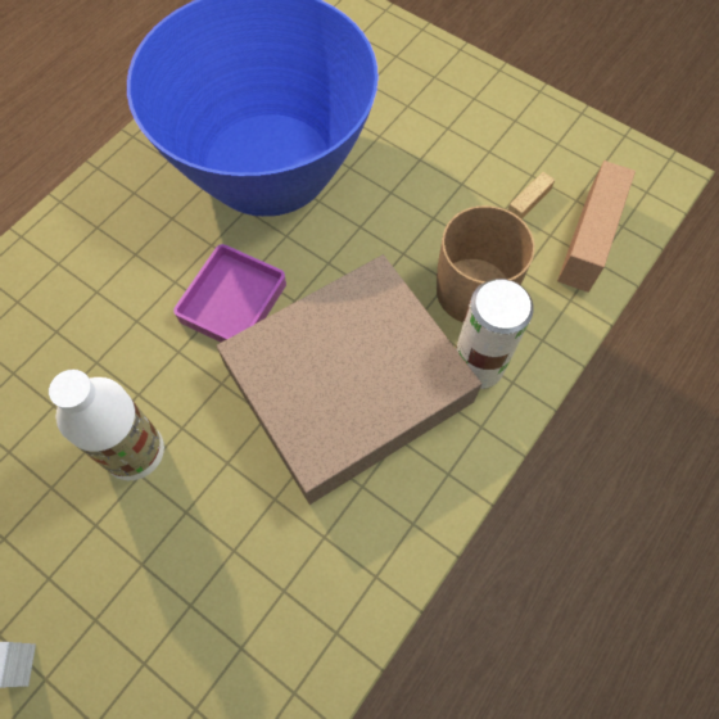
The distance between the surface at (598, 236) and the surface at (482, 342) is 206 mm.
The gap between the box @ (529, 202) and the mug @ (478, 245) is 63 mm.
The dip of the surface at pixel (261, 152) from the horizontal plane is 0°.
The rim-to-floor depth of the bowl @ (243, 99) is 130 mm.
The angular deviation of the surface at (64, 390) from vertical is 90°.
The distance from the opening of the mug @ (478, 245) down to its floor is 88 mm.
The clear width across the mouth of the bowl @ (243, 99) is 240 mm.
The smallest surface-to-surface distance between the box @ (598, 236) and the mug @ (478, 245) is 48 mm.
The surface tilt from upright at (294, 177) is 15°.
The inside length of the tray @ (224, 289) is 88 mm.
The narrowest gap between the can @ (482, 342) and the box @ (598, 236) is 109 mm.
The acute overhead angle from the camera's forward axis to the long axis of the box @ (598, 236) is 22°.
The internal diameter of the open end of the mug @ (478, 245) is 84 mm.
